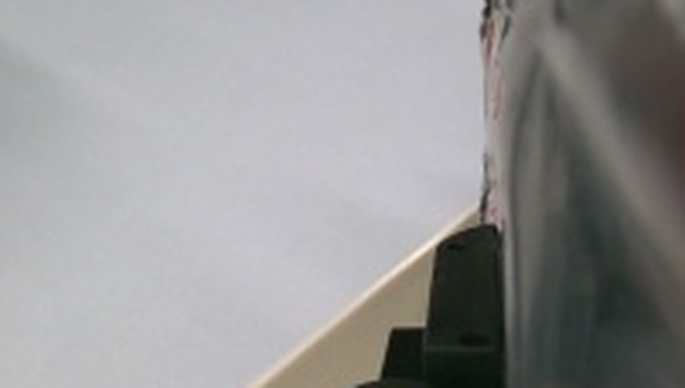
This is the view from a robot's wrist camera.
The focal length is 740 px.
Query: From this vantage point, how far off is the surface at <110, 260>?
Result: 351 mm.
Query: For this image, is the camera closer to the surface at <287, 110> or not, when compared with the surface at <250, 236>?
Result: Nope.
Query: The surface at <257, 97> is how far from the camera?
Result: 414 mm.
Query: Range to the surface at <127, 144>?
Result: 407 mm.
